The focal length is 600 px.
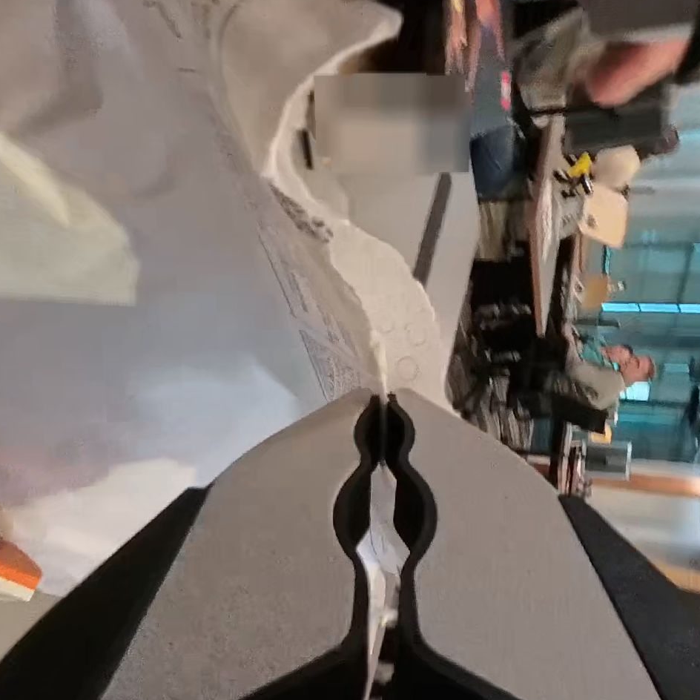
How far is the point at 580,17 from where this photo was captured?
6.630 feet

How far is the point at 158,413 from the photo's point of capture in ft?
0.566

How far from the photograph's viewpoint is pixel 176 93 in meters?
0.157

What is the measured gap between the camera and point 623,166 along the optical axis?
296.1cm

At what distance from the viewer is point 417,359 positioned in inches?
5.60

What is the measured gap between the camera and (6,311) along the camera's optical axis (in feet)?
0.544

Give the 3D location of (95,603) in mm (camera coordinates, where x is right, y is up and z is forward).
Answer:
(-32, -33, 74)

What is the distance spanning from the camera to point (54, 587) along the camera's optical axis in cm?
20.8

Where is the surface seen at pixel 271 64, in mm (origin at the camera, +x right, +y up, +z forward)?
(-16, 58, 138)

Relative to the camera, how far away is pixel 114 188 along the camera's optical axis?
0.539 feet

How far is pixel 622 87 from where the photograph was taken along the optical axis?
0.199 m
